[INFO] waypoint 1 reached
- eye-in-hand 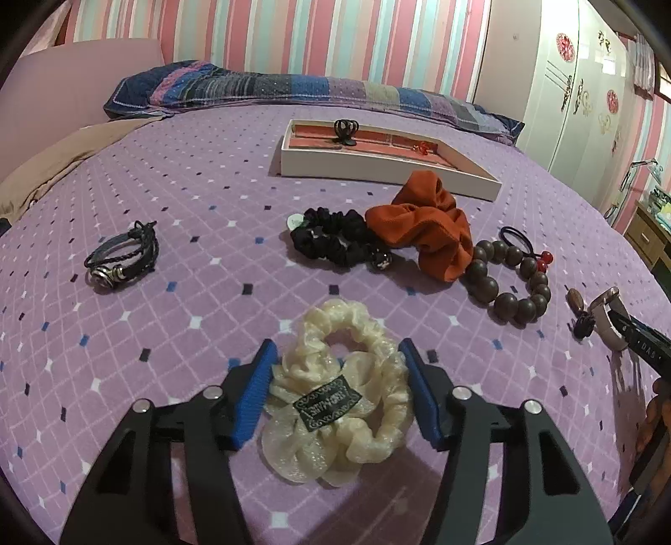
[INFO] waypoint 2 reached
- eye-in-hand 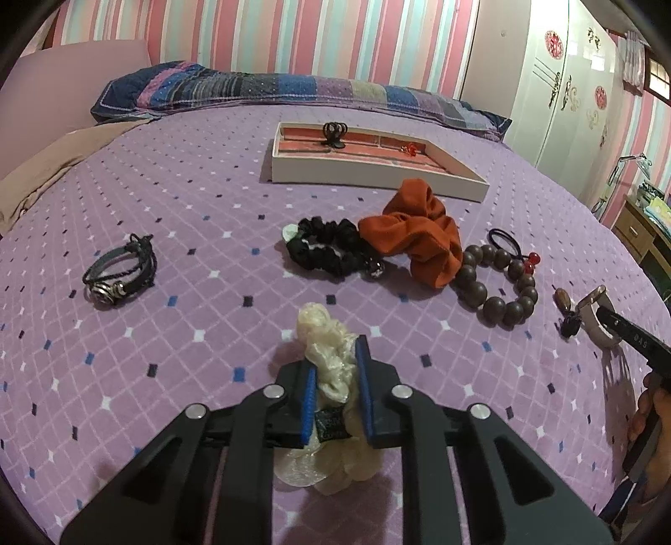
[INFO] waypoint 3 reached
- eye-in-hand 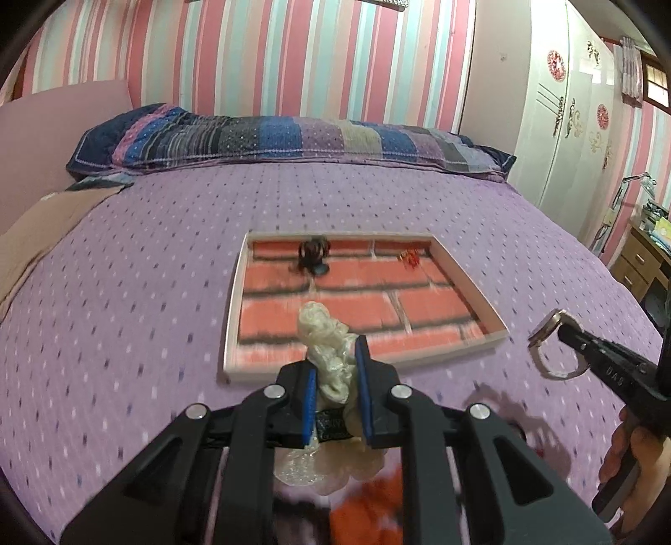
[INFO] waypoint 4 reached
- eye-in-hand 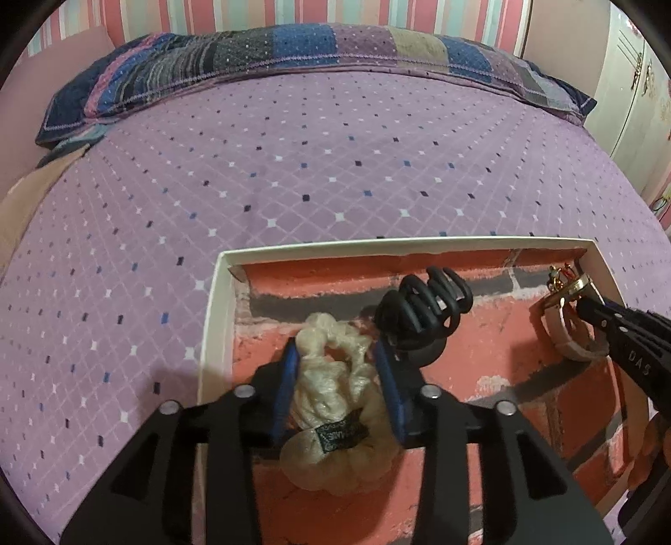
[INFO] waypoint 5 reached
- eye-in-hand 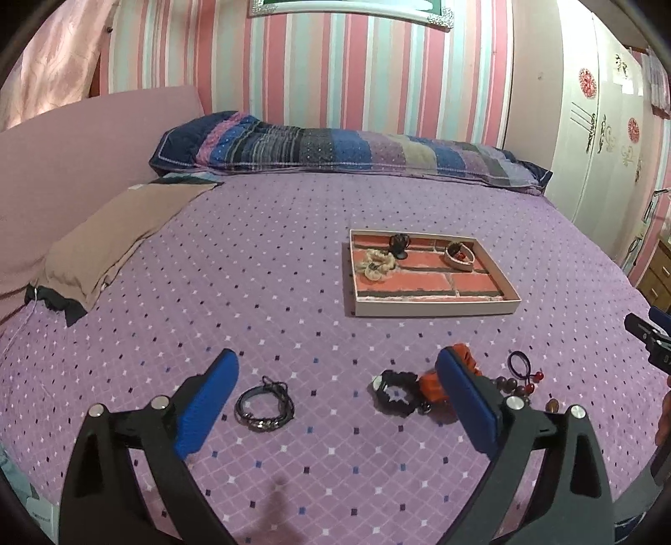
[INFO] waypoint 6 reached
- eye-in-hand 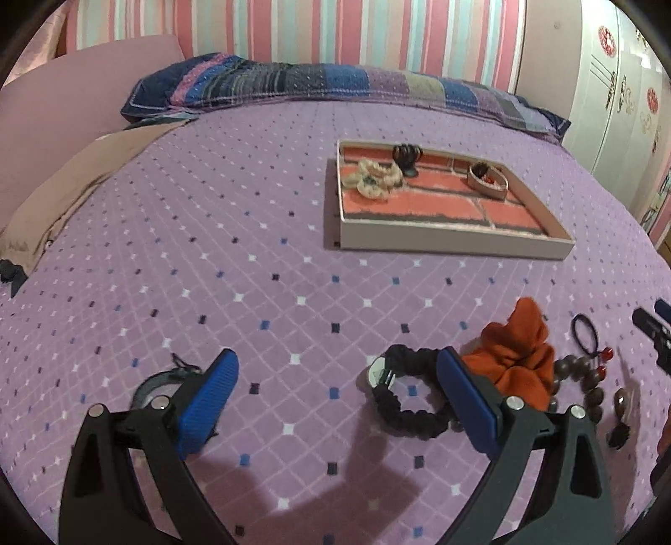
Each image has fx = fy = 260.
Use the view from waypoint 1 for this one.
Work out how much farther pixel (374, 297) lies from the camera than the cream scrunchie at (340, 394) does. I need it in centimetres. 6.5
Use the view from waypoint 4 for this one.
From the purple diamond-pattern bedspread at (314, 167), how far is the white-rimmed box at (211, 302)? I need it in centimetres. 17.5
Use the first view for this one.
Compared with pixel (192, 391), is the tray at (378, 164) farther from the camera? yes
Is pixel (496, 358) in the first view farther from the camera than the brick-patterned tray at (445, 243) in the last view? no
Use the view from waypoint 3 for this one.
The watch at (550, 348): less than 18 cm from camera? no
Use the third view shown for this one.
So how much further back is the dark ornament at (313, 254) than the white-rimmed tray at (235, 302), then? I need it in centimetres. 8.1
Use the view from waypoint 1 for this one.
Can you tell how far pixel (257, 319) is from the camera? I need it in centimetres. 13.9
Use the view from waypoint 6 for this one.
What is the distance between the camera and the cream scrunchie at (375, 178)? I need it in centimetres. 32.3
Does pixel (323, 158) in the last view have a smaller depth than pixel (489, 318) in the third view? no
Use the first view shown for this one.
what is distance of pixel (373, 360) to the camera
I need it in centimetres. 11.1
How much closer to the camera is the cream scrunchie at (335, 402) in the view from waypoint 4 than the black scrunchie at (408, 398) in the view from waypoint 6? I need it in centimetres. 6.3
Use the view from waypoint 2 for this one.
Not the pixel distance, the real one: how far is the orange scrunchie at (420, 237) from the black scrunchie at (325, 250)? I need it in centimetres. 6.6
